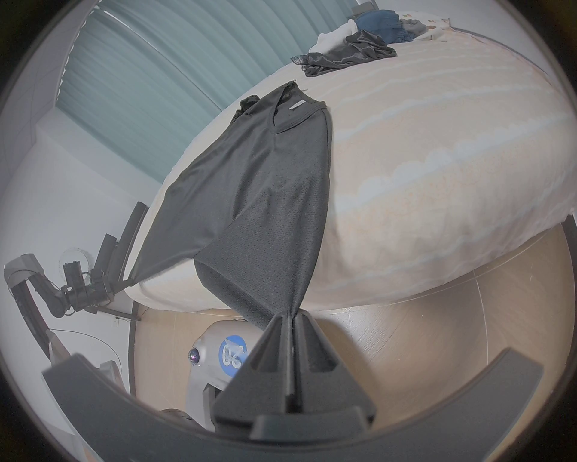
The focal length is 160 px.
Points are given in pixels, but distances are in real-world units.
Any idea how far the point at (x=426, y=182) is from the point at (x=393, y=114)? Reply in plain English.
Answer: Taking depth into account, the point at (x=426, y=182) and the point at (x=393, y=114) are 9.0 centimetres apart.
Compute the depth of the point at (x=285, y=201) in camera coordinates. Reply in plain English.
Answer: The camera is separated from the point at (x=285, y=201) by 13.2 centimetres.
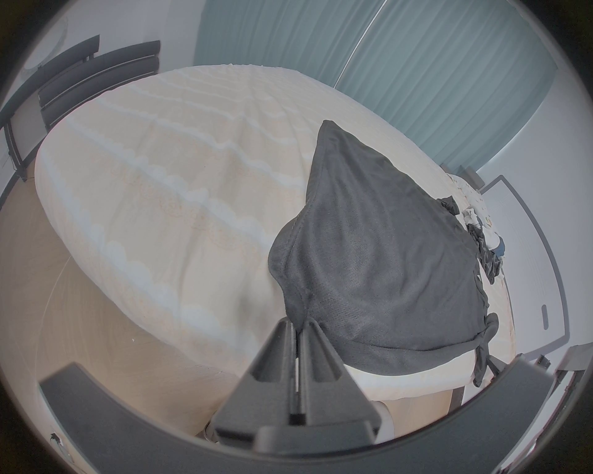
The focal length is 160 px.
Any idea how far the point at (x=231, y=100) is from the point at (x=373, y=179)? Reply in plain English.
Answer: Taking depth into account, the point at (x=231, y=100) and the point at (x=373, y=179) are 29.9 centimetres apart.
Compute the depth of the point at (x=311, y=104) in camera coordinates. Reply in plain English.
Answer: The camera is separated from the point at (x=311, y=104) by 37.9 centimetres.
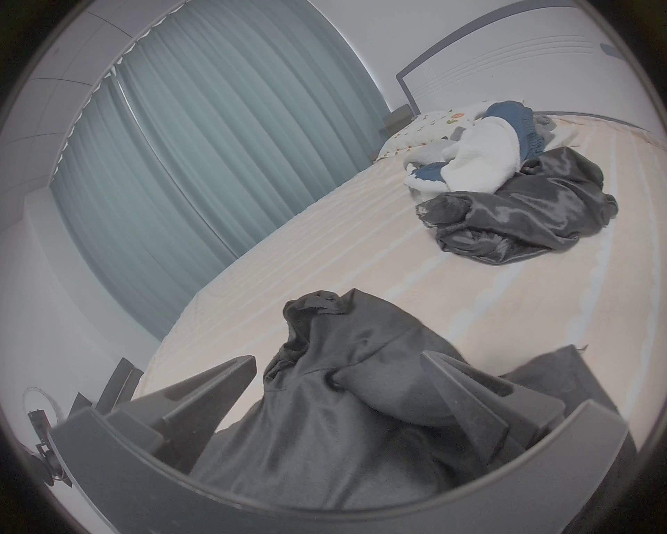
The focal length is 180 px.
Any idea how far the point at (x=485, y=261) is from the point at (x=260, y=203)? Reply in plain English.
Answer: Taking depth into account, the point at (x=485, y=261) and the point at (x=260, y=203) are 141.6 centimetres apart.
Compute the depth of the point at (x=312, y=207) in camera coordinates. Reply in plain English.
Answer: The camera is separated from the point at (x=312, y=207) by 95.4 centimetres.
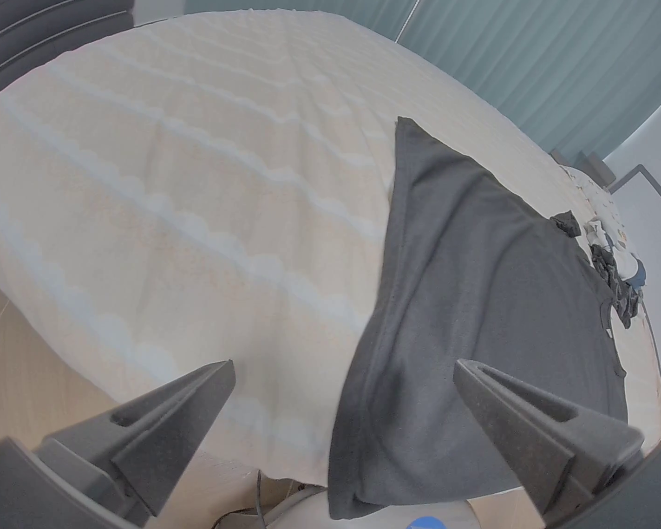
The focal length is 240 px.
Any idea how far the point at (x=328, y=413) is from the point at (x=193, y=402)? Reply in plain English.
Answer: Taking depth into account, the point at (x=328, y=413) and the point at (x=193, y=402) are 8.1 centimetres apart.
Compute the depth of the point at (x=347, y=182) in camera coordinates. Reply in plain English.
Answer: The camera is separated from the point at (x=347, y=182) by 21.1 centimetres.
